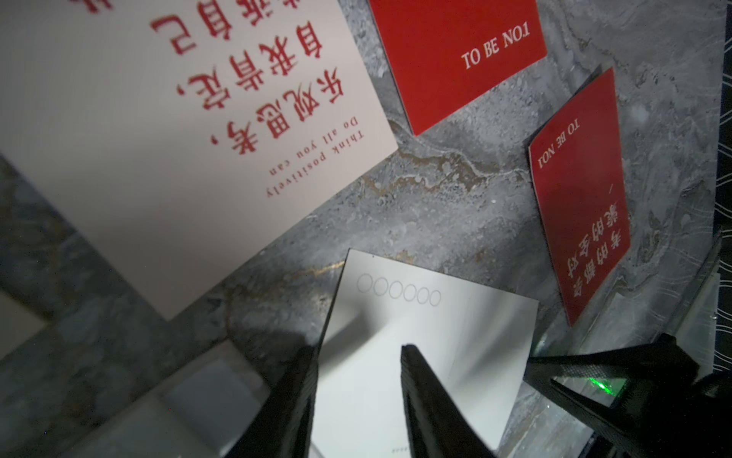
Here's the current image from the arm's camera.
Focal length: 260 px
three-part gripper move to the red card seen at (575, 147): right by 14cm, then up by 5cm, then forward by 10cm
